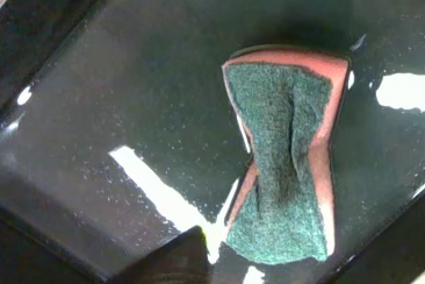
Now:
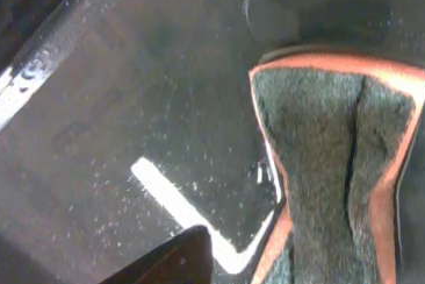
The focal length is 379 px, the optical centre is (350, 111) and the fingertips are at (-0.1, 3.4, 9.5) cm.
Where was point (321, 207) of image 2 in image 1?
[273, 154]
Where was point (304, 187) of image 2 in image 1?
[261, 141]
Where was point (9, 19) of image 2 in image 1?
[49, 33]
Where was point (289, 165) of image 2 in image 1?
[251, 128]
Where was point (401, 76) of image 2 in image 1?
[324, 65]
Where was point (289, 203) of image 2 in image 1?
[254, 153]
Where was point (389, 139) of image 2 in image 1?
[316, 107]
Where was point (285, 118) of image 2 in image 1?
[246, 95]
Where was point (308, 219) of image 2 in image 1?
[264, 161]
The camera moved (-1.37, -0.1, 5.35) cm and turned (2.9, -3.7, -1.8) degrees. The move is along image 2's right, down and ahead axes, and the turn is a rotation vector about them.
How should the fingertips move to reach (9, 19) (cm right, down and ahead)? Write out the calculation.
In image 1: (49, 33)
Lens distortion: small
Without the rotation = (49, 33) rotated by (-2.9, 3.7, 1.8) degrees = (92, 47)
Disparity in x = 92 - 9 = 83 px
Pixels from centre = 92 - 350 = -258 px
Depth = (focal length × move right - pixels from centre × move ahead) / disparity = (379 × (-1.37) - (-258) × 5.35) / 83 = (-519.23 - (-1380.3)) / 83 = 861.07 / 83 = 10.4 cm
Right of the camera ≈ -9.5 cm
Down from the camera ≈ -2.6 cm
From the fingertips = (right, down, depth) - fingertips = (-9.5, -2.6, 10.4) - (-0.1, 3.4, 9.5) = (-9.4, -6.0, 0.9) cm
Between the fingers? no
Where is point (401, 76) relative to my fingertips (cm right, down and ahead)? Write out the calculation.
In image 1: (324, 65)
Lens distortion: small
Without the rotation = (324, 65) rotated by (-2.9, 3.7, 1.8) degrees = (350, 84)
Disparity in x = 350 - 401 = -51 px
Pixels from centre = 350 - 350 = 0 px
Depth = (focal length × move right - pixels from centre × move ahead) / disparity = (379 × (-1.37) - 0 × 5.35) / (-51) = (-519.23 - 0) / (-51) = -519.23 / (-51) = 10.2 cm
Right of the camera = (x - centre x) × depth / focal length = (401 - 350) × 10.2 / 379 = 1.4 cm
Down from the camera = (y - centre y) × depth / focal length = (76 - 111) × 10.2 / 379 = -0.9 cm
From the fingertips = (right, down, depth) - fingertips = (1.4, -0.9, 10.2) - (-0.1, 3.4, 9.5) = (1.5, -4.3, 0.7) cm
Between the fingers? no
